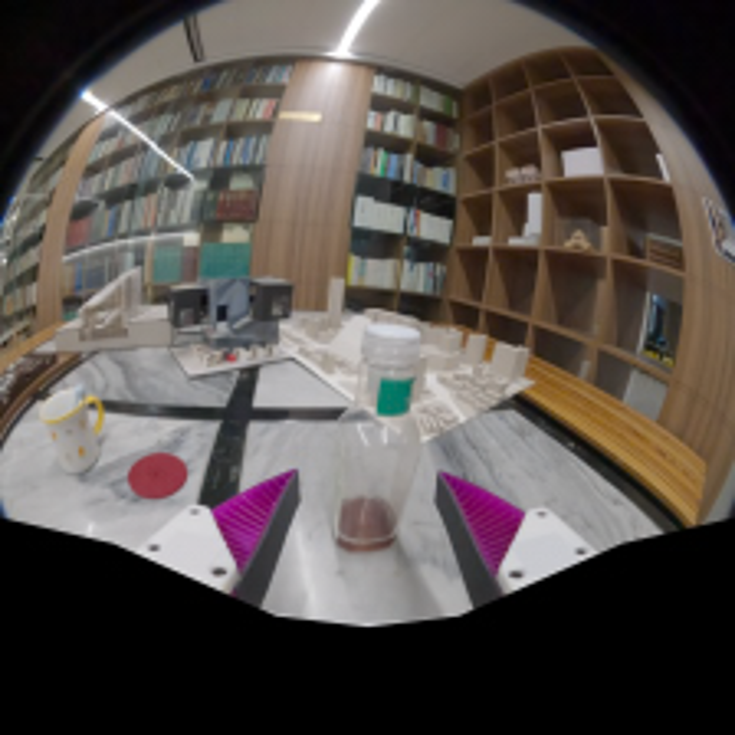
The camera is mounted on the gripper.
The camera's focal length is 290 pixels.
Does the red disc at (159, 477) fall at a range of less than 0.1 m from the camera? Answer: Nope
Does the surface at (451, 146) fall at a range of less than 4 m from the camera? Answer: Yep
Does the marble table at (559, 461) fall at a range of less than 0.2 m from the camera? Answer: Nope
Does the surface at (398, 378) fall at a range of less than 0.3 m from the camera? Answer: Yep
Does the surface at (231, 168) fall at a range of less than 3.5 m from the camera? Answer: Yep
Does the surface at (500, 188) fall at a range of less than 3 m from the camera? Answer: Yep
